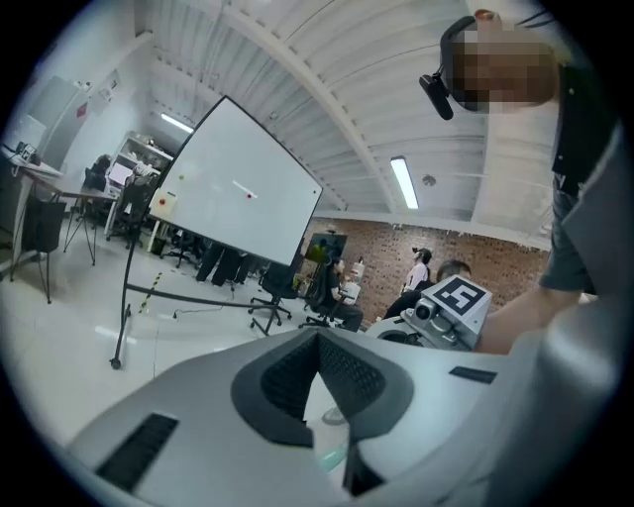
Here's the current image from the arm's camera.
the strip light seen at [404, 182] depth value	6.6 feet.
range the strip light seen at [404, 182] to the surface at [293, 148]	7.7 feet.
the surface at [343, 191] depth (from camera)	12.8 feet.
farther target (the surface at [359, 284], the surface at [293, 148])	The surface at [359, 284].
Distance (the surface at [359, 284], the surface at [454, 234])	7.8 feet.
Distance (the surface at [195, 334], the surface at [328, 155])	11.3 feet.
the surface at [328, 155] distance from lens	9.1 feet.
